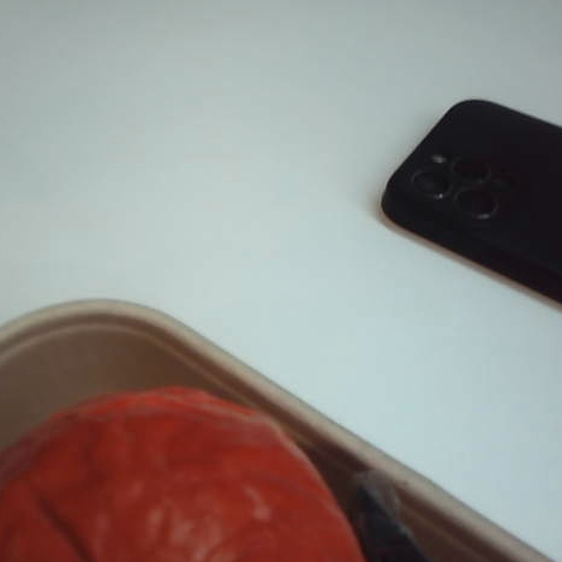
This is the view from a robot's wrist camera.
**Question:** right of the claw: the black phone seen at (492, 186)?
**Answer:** Yes.

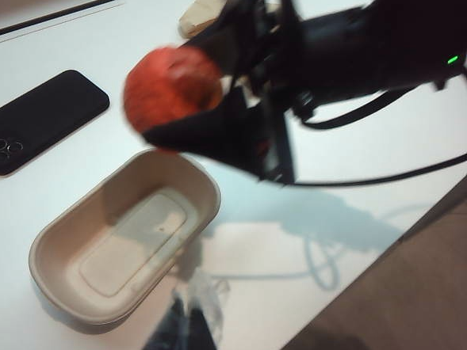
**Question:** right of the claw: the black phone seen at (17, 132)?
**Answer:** No.

